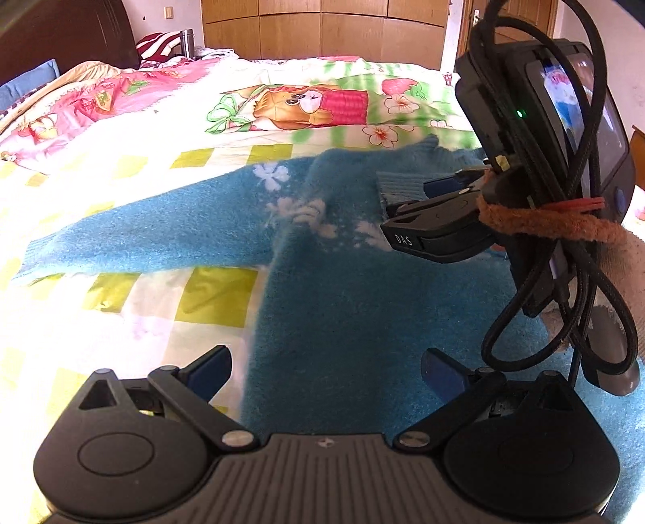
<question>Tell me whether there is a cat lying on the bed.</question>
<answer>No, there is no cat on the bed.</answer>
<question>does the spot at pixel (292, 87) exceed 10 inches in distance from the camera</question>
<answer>Yes</answer>
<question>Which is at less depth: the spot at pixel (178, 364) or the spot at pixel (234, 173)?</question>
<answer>The spot at pixel (178, 364)</answer>
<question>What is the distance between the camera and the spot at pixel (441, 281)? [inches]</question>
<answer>7.8 inches</answer>
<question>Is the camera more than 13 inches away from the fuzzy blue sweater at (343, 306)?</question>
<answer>No</answer>
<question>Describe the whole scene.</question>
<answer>A fuzzy blue garment with white flower-like patterns lies on a bed covered with yellow-and-white checked and colorful cartoon-print bedding. Black gripper jaws are at the bottom edge, and another black device with looped cables is held at the right. Wooden cabinets and a dark headboard are in the background.</answer>
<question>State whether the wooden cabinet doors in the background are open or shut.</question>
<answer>Shut</answer>
